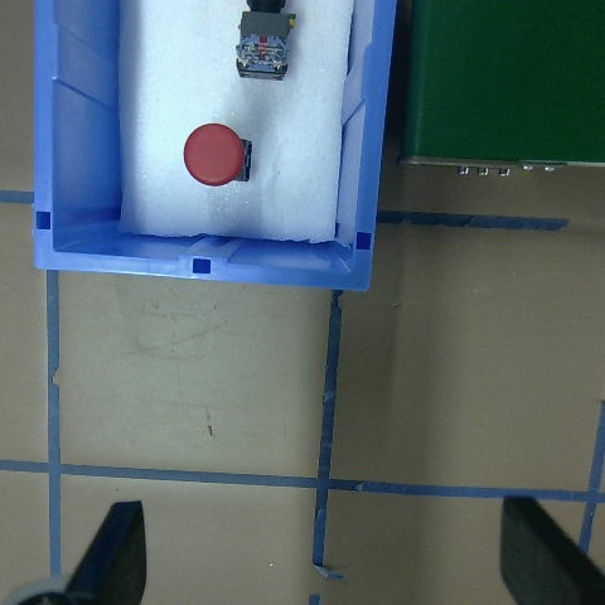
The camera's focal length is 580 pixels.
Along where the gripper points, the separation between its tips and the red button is 21.8 cm.
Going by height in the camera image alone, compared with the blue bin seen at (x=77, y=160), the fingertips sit lower.
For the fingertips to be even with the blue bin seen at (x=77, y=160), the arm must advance 22.7 cm.
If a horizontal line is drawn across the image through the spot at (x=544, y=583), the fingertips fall above it.
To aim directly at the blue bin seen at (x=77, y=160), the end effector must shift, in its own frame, up.
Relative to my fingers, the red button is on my left.
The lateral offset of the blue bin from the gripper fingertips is 13.9 cm left.
